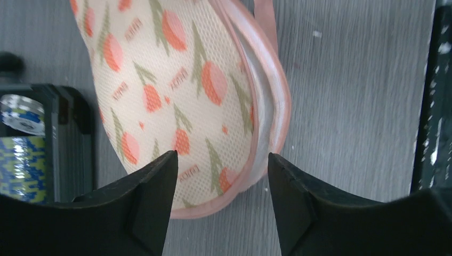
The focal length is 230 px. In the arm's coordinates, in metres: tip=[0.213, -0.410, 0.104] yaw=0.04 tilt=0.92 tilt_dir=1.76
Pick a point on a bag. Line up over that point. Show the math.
Bag: at (190, 82)
Spot straight below the gripper: (227, 154)
Error right in the picture ~ -0.027 m
Error up in the picture ~ 0.053 m
Picture right, in the arm's axes = (cos(yaw), sin(yaw)) = (cos(0.04), sin(0.04)) = (0.999, 0.040)
Picture up, in the arm's axes = (-sin(yaw), cos(yaw)) = (-0.040, 0.999)
Move = error right * picture right + error up * picture up = -0.027 * (0.999, 0.040) + 0.053 * (-0.040, 0.999) = (-0.029, 0.052) m
Target = tip + move = (0.213, -0.410) + (-0.029, 0.052) = (0.184, -0.358) m
Distance to move = sqrt((-0.029)**2 + 0.052**2) = 0.060 m
Lined up before moving (within 0.02 m)? 0.060 >= 0.02, so no
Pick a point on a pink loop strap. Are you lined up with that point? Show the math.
Pink loop strap: at (264, 10)
Spot straight below the gripper: (227, 154)
Error right in the picture ~ 0.026 m
Error up in the picture ~ 0.136 m
Picture right, in the arm's axes = (cos(yaw), sin(yaw)) = (cos(0.04), sin(0.04)) = (0.999, 0.040)
Picture up, in the arm's axes = (-sin(yaw), cos(yaw)) = (-0.040, 0.999)
Move = error right * picture right + error up * picture up = 0.026 * (0.999, 0.040) + 0.136 * (-0.040, 0.999) = (0.021, 0.137) m
Target = tip + move = (0.213, -0.410) + (0.021, 0.137) = (0.234, -0.273) m
Distance to move = sqrt(0.021**2 + 0.137**2) = 0.139 m
Lined up (within 0.02 m)? 0.139 >= 0.02, so no
